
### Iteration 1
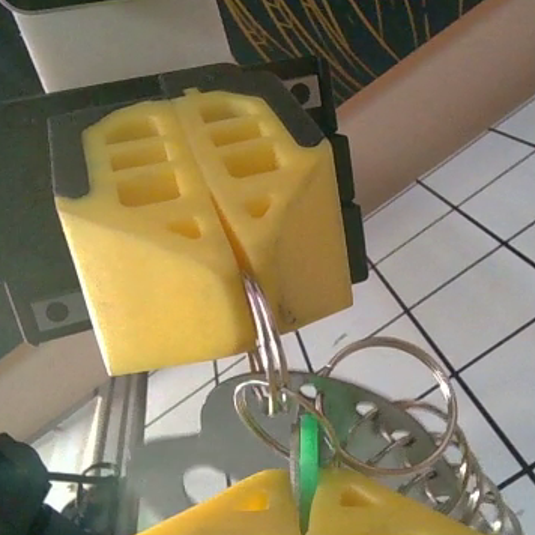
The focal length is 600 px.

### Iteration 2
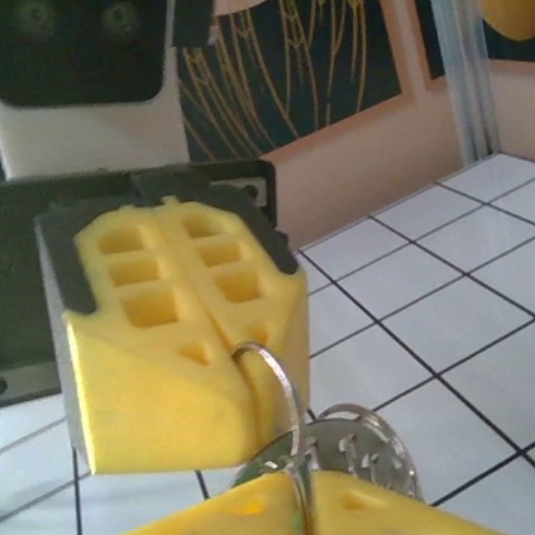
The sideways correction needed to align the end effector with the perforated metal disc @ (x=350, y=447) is 9 mm to the right.
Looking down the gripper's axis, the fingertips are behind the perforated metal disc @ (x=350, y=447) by 18 mm.
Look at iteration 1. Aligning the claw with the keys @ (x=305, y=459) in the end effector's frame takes 0 mm to the left and 12 mm up.
